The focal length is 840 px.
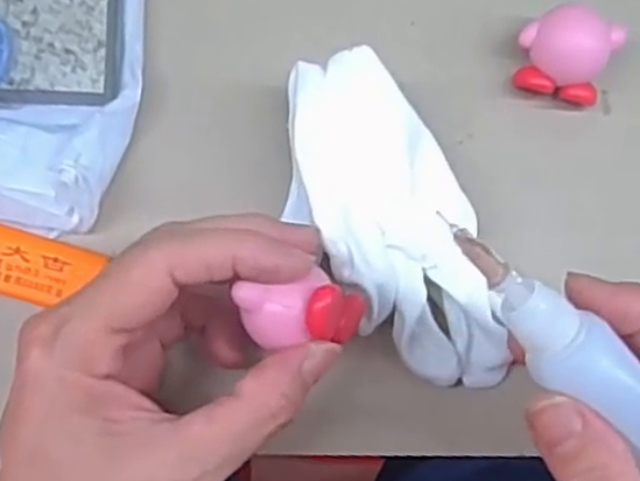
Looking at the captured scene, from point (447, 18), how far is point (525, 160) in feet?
0.206

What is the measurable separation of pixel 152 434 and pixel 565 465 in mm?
114

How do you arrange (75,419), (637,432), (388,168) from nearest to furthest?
(637,432)
(75,419)
(388,168)

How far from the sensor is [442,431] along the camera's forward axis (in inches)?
12.10

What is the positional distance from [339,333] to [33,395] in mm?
88

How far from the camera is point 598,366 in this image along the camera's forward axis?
0.207 metres

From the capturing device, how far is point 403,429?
308mm

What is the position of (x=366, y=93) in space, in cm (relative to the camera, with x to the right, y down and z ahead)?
(1.6, -4.8, 28.1)

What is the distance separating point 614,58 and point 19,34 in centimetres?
21.7

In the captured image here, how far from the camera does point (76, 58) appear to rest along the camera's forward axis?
30.1cm

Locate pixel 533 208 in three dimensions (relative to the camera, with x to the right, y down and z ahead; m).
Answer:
(0.081, -0.012, 0.315)

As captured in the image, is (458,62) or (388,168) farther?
(458,62)

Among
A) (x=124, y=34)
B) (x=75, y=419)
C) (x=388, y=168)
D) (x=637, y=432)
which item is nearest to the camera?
(x=637, y=432)

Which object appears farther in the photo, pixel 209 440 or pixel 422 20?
pixel 422 20

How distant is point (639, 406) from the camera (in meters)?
0.209

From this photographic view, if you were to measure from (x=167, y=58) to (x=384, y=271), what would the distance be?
0.115m

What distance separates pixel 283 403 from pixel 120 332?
0.050 metres

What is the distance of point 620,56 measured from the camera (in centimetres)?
32.0

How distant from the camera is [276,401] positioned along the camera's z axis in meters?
0.243

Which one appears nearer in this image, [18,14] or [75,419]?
[75,419]

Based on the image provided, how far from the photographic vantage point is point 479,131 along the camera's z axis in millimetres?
318

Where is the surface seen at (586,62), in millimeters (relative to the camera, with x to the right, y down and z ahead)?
(98, -65, 303)

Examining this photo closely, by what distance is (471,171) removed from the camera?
31.6 centimetres
